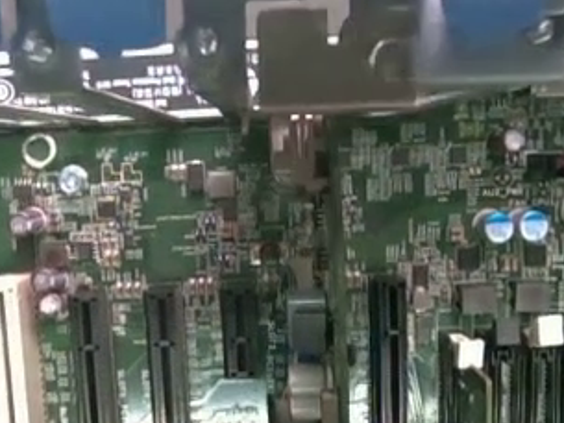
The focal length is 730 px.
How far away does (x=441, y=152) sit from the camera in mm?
201

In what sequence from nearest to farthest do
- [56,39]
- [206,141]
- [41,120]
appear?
[56,39]
[41,120]
[206,141]

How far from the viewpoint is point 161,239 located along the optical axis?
20.1 centimetres

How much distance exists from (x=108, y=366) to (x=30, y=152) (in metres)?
0.063

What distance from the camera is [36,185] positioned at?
19.8 cm

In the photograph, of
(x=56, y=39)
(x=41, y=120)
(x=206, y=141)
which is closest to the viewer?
(x=56, y=39)

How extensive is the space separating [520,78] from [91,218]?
0.448ft

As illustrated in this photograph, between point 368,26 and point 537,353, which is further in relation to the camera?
point 537,353

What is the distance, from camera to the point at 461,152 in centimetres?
20.0

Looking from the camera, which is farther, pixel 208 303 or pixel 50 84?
pixel 208 303

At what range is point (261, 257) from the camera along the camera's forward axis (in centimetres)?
20.1

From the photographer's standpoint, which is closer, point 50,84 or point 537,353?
point 50,84

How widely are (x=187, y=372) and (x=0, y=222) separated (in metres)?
0.066

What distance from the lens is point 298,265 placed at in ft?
0.657

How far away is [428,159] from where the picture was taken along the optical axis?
0.201 meters

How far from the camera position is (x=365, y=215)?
0.661 feet

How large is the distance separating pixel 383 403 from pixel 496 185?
0.223ft

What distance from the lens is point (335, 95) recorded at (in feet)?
0.301

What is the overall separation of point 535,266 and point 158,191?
107 mm

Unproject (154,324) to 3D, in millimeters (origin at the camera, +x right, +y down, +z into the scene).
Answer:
(-35, 31, 201)

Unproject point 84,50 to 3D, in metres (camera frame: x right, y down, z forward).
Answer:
(-0.024, -0.019, 0.089)

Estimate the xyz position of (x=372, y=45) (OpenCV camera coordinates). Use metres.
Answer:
(0.011, -0.020, 0.090)

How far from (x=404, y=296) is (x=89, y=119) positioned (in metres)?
0.093
